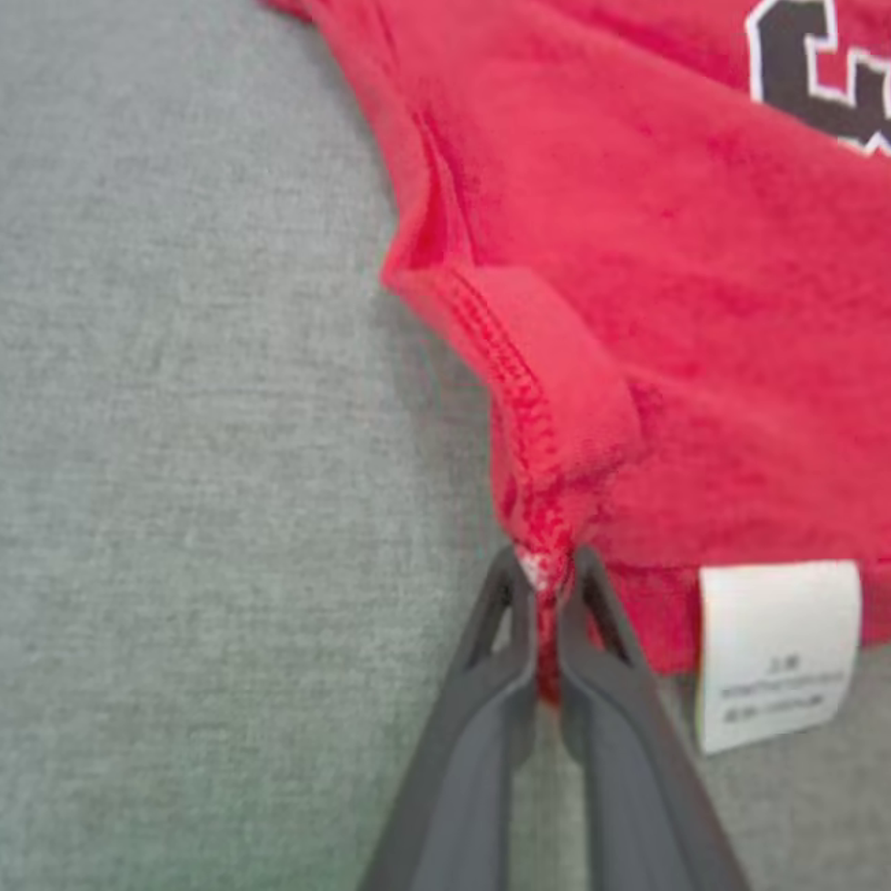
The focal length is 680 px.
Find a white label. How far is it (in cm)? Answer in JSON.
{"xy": [779, 654], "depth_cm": 10.4}
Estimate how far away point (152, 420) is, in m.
0.111
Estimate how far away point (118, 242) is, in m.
0.129
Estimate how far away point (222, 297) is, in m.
0.125
